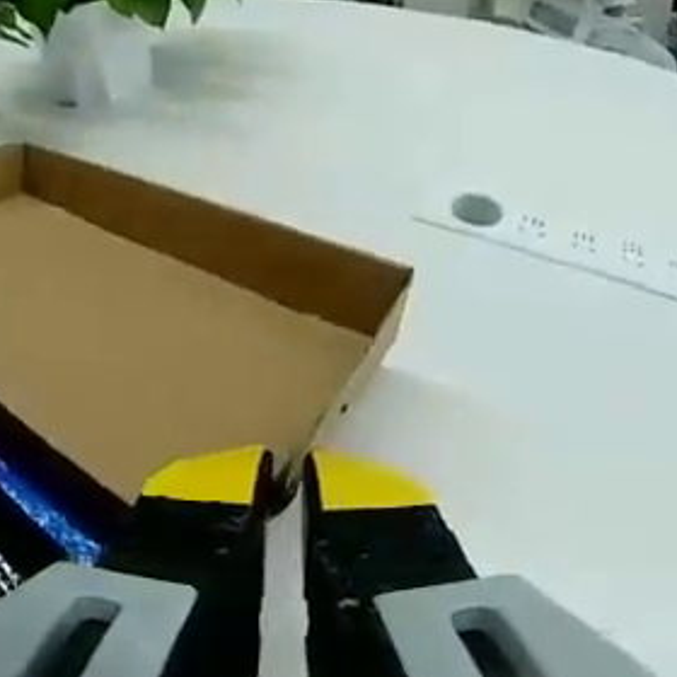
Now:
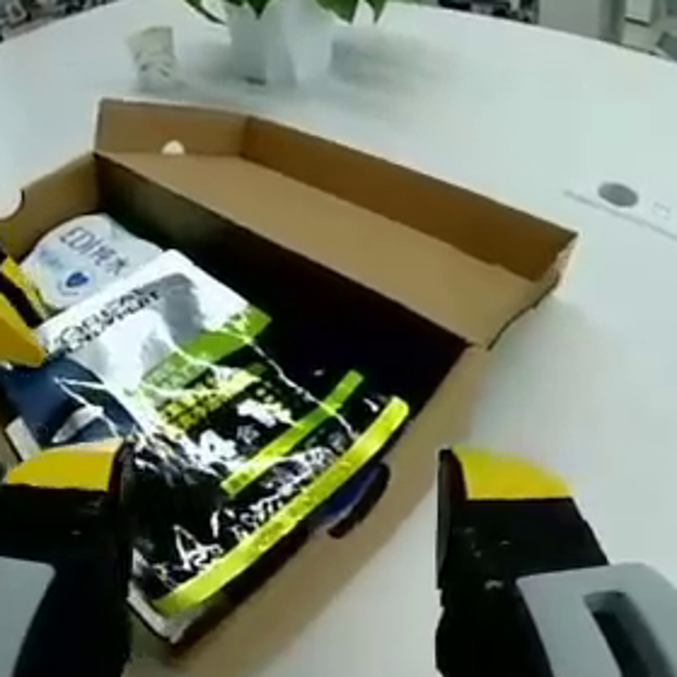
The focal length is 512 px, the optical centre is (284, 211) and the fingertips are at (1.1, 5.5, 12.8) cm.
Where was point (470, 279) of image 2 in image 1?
[288, 343]
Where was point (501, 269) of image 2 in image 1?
[328, 324]
